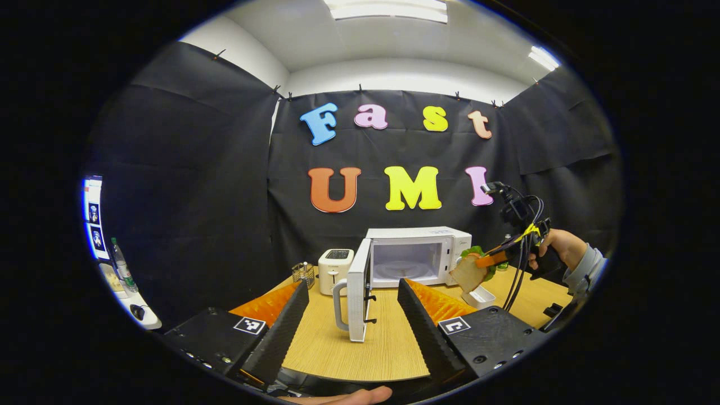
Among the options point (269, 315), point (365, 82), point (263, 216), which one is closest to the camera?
point (269, 315)

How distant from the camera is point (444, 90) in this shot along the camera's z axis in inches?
43.73

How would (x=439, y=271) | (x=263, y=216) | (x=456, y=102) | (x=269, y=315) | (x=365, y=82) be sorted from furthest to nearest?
(x=365, y=82), (x=456, y=102), (x=263, y=216), (x=439, y=271), (x=269, y=315)

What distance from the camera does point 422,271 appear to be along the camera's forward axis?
64.3 cm

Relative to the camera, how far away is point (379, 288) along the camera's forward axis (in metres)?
0.610

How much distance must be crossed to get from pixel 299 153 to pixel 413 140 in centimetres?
72.3

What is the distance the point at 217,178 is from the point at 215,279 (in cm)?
54.4

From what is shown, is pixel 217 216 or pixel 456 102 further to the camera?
pixel 456 102

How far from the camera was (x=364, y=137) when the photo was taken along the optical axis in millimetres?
1058

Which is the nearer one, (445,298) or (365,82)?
(445,298)

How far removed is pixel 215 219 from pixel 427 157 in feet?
4.074

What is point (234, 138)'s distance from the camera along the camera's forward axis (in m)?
0.714

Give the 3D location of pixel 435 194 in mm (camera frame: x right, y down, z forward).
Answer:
(469, -69, 1020)

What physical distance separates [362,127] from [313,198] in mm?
597

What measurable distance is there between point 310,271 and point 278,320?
622 millimetres

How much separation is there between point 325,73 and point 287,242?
5.746 ft

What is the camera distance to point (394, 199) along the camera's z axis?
1037 millimetres

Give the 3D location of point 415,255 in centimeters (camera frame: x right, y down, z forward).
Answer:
(22.8, 22.9, 66.2)

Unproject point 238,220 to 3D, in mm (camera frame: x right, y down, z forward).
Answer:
(-594, 87, 750)

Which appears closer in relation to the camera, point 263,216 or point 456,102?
point 263,216

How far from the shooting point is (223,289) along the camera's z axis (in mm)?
592

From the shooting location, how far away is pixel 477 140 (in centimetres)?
99.1

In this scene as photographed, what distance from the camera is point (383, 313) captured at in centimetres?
43.9
